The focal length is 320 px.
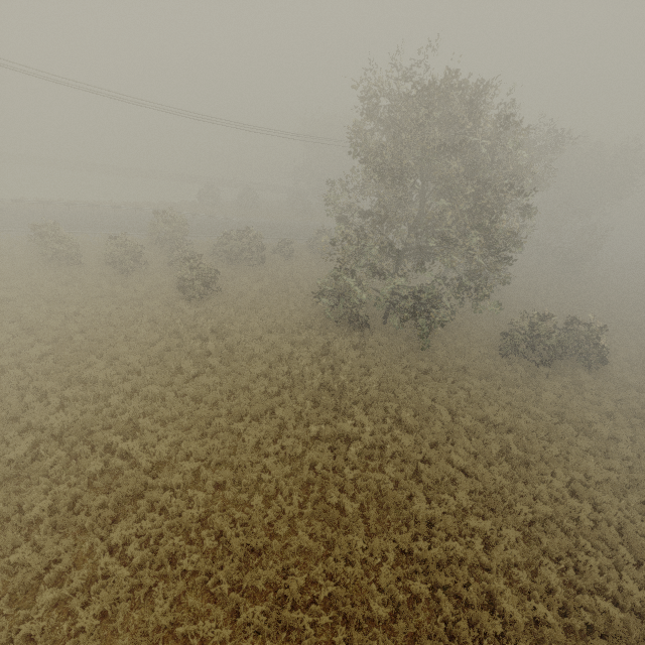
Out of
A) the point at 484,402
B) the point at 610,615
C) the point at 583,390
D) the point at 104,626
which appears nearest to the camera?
the point at 104,626

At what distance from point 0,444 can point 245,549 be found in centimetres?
906

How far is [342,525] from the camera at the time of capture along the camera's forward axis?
1042cm

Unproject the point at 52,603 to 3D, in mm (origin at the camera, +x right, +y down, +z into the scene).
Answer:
(-6475, 6742, 7746)

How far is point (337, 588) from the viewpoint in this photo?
888 centimetres

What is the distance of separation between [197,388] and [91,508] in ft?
18.6

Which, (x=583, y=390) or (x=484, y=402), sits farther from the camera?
(x=583, y=390)

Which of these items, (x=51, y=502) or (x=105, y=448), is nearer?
(x=51, y=502)

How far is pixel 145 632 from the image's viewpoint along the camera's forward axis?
7566 millimetres

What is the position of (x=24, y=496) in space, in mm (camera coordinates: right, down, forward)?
(-8960, 5231, 9703)

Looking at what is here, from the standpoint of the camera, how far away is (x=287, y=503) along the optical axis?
10695mm

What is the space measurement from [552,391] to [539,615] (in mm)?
13156

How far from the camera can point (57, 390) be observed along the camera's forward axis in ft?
42.5

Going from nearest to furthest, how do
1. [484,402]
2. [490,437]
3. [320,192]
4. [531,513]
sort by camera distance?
[531,513]
[490,437]
[484,402]
[320,192]

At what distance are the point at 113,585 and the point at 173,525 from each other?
1796mm

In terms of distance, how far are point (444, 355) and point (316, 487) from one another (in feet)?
41.8

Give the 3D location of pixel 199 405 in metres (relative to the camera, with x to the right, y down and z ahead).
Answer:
(-5.24, 3.53, 13.69)

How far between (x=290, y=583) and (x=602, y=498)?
12586 millimetres

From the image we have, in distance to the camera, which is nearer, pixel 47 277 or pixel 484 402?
pixel 484 402
